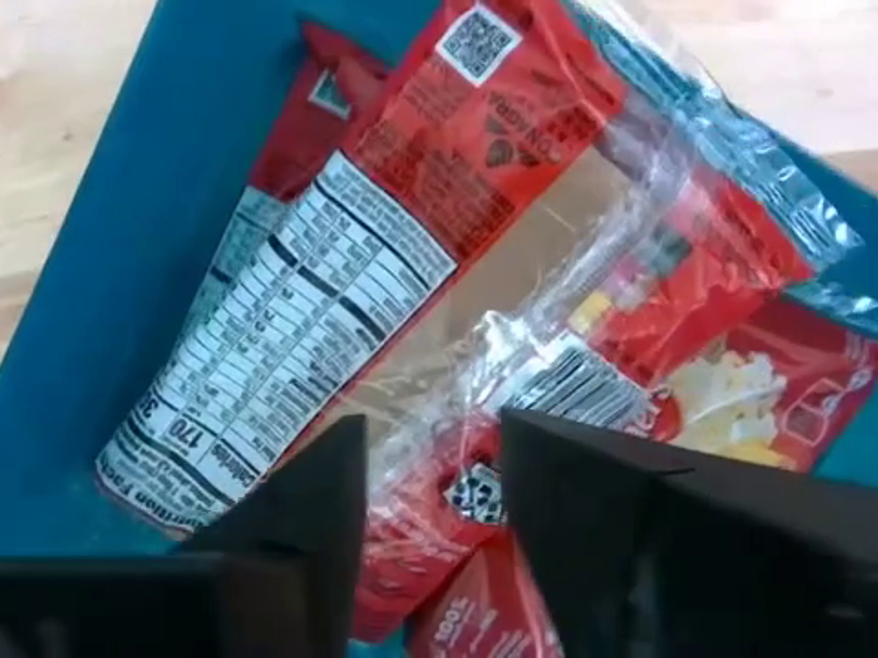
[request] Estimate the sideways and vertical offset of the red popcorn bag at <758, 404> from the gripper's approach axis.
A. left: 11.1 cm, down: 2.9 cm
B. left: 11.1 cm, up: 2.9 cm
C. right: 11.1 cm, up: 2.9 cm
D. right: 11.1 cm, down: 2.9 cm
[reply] D. right: 11.1 cm, down: 2.9 cm
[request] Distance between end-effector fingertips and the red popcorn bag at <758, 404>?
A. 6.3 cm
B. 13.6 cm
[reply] B. 13.6 cm
